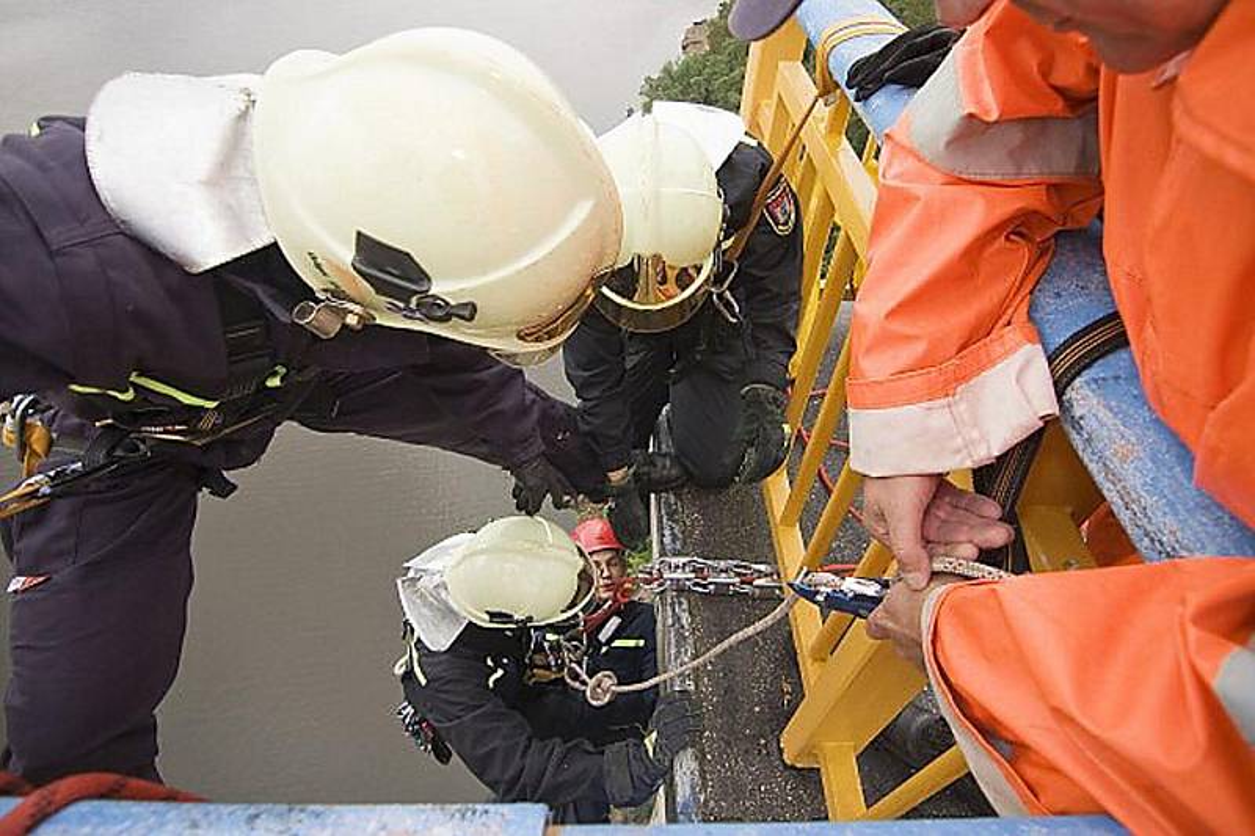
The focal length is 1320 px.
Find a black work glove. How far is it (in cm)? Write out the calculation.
Pixel: (902, 60)
Edges: (847, 87), (960, 32)
Span in pixels = √((960 - 847)² + (87 - 32)²) = 126 px
Physical span ≈ 17.4 cm
Distance from the camera = focal length · physical span / span in pixels = 1320 · 17.4 / 126 = 182.3 cm
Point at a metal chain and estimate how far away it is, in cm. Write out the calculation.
Pixel: (709, 576)
Edges: (637, 571), (778, 581)
Span in pixels = √((778 - 637)² + (581 - 571)²) = 141 px
Physical span ≈ 29.0 cm
Distance from the camera = focal length · physical span / span in pixels = 1320 · 29.0 / 141 = 271.5 cm
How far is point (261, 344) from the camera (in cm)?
201.5
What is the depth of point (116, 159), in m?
1.79
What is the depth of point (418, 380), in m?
2.51
